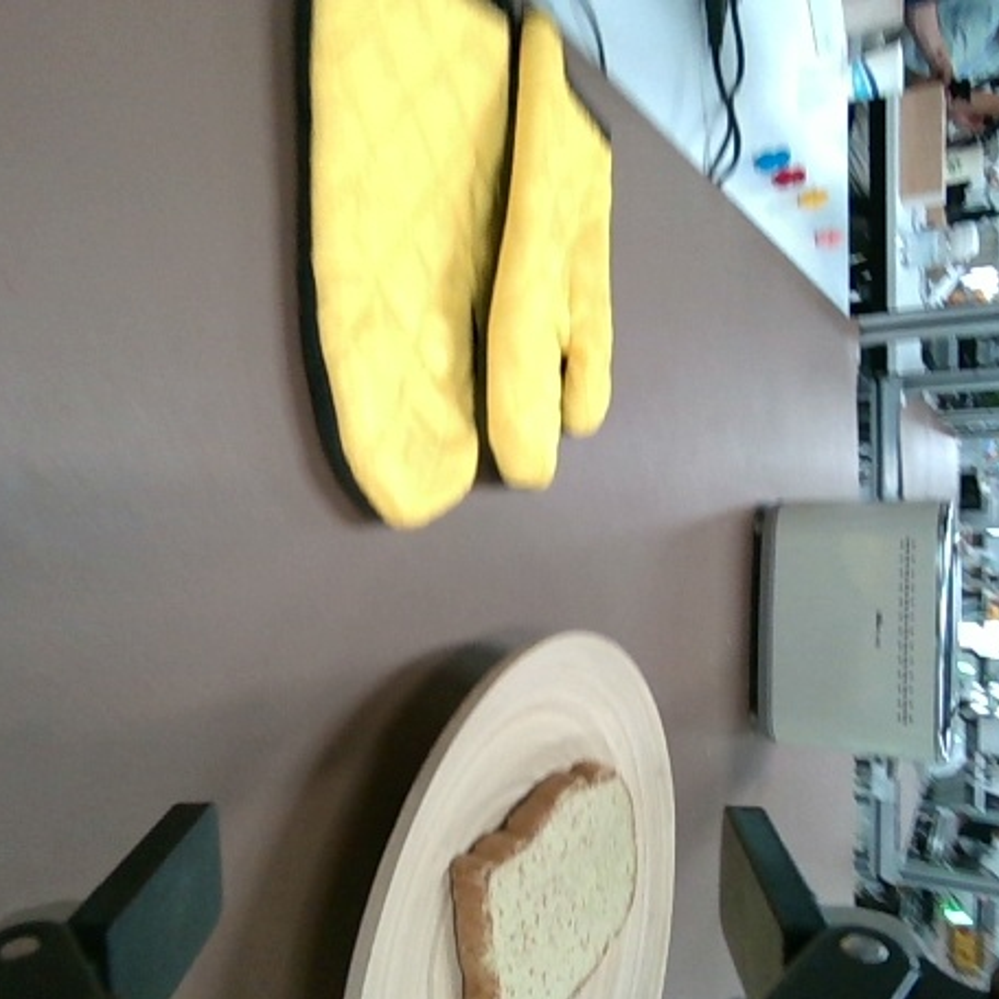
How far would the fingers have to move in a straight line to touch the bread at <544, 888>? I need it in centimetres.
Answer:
25.0
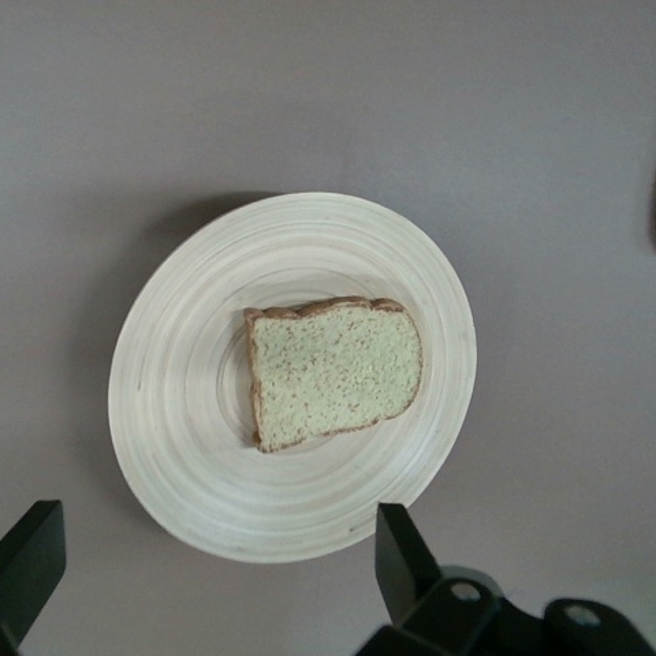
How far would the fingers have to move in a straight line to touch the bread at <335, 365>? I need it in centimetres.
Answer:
27.6
